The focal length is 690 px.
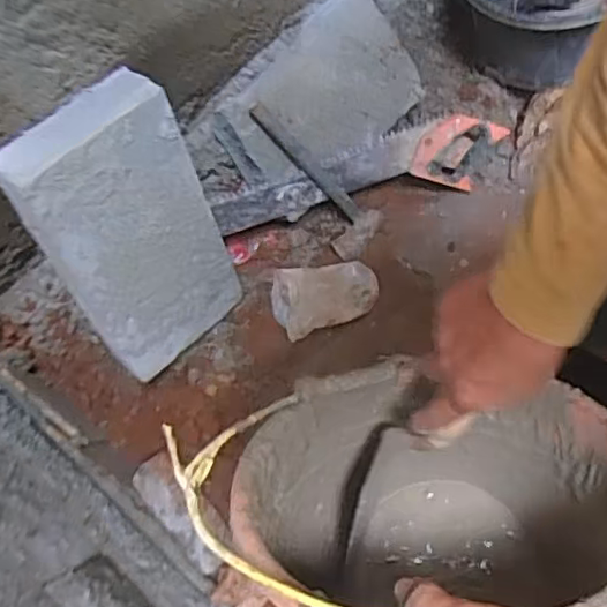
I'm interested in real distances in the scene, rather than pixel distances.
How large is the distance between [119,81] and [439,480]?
0.570 m

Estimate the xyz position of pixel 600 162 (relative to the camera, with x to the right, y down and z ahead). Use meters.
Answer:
(0.152, -0.072, 0.347)

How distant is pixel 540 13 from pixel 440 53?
0.167 metres

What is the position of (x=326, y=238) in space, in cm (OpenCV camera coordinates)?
(3.6, -10.3, 108.0)

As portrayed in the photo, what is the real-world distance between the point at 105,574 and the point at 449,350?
0.506 m

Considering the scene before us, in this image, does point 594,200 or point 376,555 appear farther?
point 376,555

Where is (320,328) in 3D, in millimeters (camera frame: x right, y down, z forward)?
(25, 37, 1035)

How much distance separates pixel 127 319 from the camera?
902mm

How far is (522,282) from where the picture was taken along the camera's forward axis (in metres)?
0.390

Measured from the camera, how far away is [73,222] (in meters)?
0.777

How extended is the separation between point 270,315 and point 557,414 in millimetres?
576

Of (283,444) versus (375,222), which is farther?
(375,222)

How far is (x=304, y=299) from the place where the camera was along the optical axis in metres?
1.018

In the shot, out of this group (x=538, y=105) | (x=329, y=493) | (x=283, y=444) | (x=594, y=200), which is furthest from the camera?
(x=538, y=105)

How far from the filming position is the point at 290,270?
1.021 m

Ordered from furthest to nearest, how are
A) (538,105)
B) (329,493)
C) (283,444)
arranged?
(538,105) > (329,493) > (283,444)

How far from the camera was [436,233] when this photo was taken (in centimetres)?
109.9

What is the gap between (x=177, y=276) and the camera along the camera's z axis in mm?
918

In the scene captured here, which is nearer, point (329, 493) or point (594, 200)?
point (594, 200)

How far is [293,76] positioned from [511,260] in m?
0.680

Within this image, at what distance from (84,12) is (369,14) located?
50.8cm

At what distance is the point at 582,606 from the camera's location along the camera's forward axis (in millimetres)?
374

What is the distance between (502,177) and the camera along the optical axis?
1137 mm
